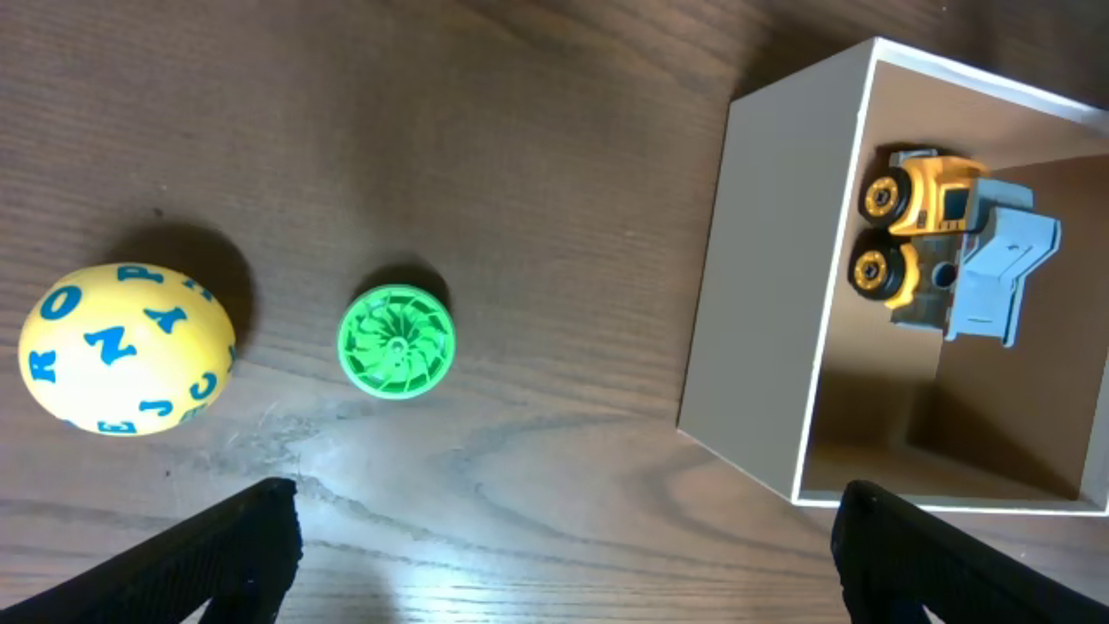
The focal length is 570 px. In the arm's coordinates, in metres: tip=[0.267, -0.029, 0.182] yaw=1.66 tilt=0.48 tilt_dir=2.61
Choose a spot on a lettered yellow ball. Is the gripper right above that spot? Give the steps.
Lettered yellow ball: pixel (127, 347)
Going straight down, the gripper lands at: (449, 361)
Gap right in the image ≈ -0.112 m
Gap up in the image ≈ 0.014 m
Image right, in the arm's axes = (cos(yaw), sin(yaw)) = (cos(1.66), sin(1.66)) = (-0.089, 0.996)
Image up, in the arm's axes = (-sin(yaw), cos(yaw)) = (-0.996, -0.089)
Move = gap right × image right + gap up × image up = -0.112 × (-0.089, 0.996) + 0.014 × (-0.996, -0.089) = (-0.004, -0.113) m
New position = tip + move = (0.267, -0.029) + (-0.004, -0.113) = (0.263, -0.142) m
Length of the move = √((-0.004)² + (-0.113)²) = 0.113 m
Lined up (within 0.02 m)? 0.113 ≥ 0.02, so no
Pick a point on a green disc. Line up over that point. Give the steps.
Green disc: pixel (397, 340)
Going straight down, the gripper lands at: (449, 361)
Gap right in the image ≈ -0.022 m
Gap up in the image ≈ 0.010 m
Image right, in the arm's axes = (cos(yaw), sin(yaw)) = (cos(1.66), sin(1.66)) = (-0.089, 0.996)
Image up, in the arm's axes = (-sin(yaw), cos(yaw)) = (-0.996, -0.089)
Move = gap right × image right + gap up × image up = -0.022 × (-0.089, 0.996) + 0.010 × (-0.996, -0.089) = (-0.008, -0.023) m
New position = tip + move = (0.267, -0.029) + (-0.008, -0.023) = (0.259, -0.052) m
Length of the move = √((-0.008)² + (-0.023)²) = 0.024 m
Already lined up (within 0.02 m)? 0.024 ≥ 0.02, so no
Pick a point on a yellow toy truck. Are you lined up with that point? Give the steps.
Yellow toy truck: pixel (946, 243)
Going straight down, the gripper lands at: (449, 361)
Gap right in the image ≈ 0.255 m
Gap up in the image ≈ 0.058 m
Image right, in the arm's axes = (cos(yaw), sin(yaw)) = (cos(1.66), sin(1.66)) = (-0.089, 0.996)
Image up, in the arm's axes = (-sin(yaw), cos(yaw)) = (-0.996, -0.089)
Move = gap right × image right + gap up × image up = 0.255 × (-0.089, 0.996) + 0.058 × (-0.996, -0.089) = (-0.080, 0.249) m
New position = tip + move = (0.267, -0.029) + (-0.080, 0.249) = (0.187, 0.220) m
Length of the move = √((-0.080)² + 0.249²) = 0.262 m
Lined up (within 0.02 m)? 0.262 ≥ 0.02, so no
